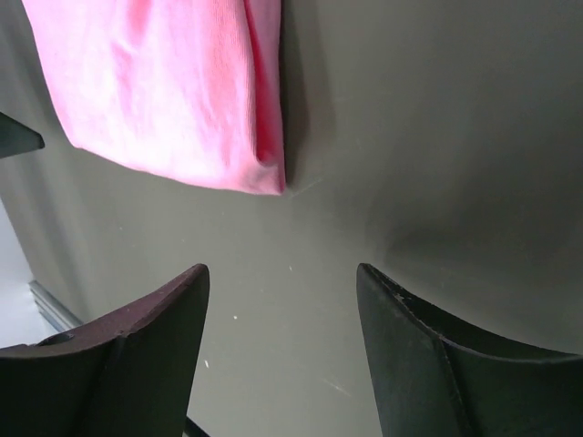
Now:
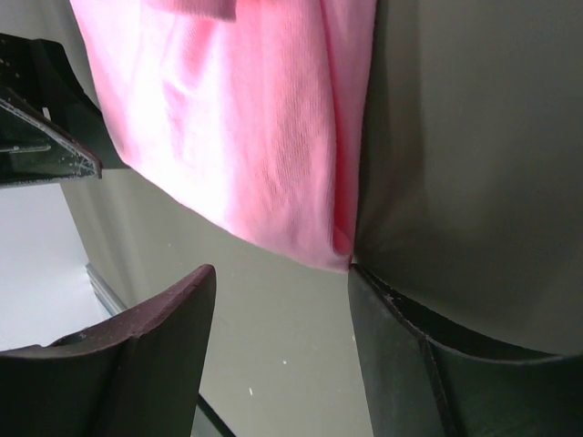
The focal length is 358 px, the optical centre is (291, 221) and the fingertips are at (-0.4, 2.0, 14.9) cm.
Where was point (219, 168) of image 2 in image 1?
[163, 111]
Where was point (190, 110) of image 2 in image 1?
[136, 67]
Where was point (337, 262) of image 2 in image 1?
[264, 172]
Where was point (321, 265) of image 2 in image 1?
[253, 187]
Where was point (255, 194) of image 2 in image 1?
[194, 125]
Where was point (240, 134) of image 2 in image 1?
[179, 73]
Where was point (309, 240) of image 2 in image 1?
[239, 157]
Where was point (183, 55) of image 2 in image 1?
[128, 14]
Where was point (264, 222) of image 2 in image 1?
[203, 151]
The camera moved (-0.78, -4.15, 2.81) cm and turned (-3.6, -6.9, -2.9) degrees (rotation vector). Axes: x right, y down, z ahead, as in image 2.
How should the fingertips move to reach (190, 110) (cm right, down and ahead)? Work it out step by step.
In image 1: (136, 67)
Lens distortion: small
Corrected for the turn = (136, 67) rotated by (3.6, 6.9, 2.9) degrees = (189, 40)
Disparity in y = 40 - 110 = -70 px
Pixels from centre = 40 - 221 = -181 px
Depth = (focal length × move down - pixels from centre × move ahead) / disparity = (358 × (-4.15) - (-181) × 2.81) / (-70) = (-1485.7 - (-508.61)) / (-70) = -977.09 / (-70) = 14.0 cm
Right of the camera = (x - centre x) × depth / focal length = (190 - 291) × 14.0 / 358 = -3.9 cm
Down from the camera = (y - centre y) × depth / focal length = (110 - 221) × 14.0 / 358 = -4.3 cm
Offset = (right, down, depth) - fingertips = (-3.9, -4.3, 14.0) - (-0.4, 2.0, 14.9) = (-3.5, -6.3, -0.9) cm
Between the fingers? no
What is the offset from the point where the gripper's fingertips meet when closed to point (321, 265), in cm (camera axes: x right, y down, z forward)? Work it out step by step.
In image 1: (253, 187)
Lens distortion: small
Corrected for the turn = (253, 187) rotated by (3.6, 6.9, 2.9) degrees = (298, 164)
Disparity in y = 164 - 265 = -101 px
Pixels from centre = 164 - 221 = -57 px
Depth = (focal length × move down - pixels from centre × move ahead) / disparity = (358 × (-4.15) - (-57) × 2.81) / (-101) = (-1485.7 - (-160.17)) / (-101) = -1325.53 / (-101) = 13.1 cm
Right of the camera = (x - centre x) × depth / focal length = (321 - 291) × 13.1 / 358 = 1.1 cm
Down from the camera = (y - centre y) × depth / focal length = (265 - 221) × 13.1 / 358 = 1.6 cm
Offset = (right, down, depth) - fingertips = (1.1, 1.6, 13.1) - (-0.4, 2.0, 14.9) = (1.5, -0.4, -1.8) cm
Between the fingers? maybe
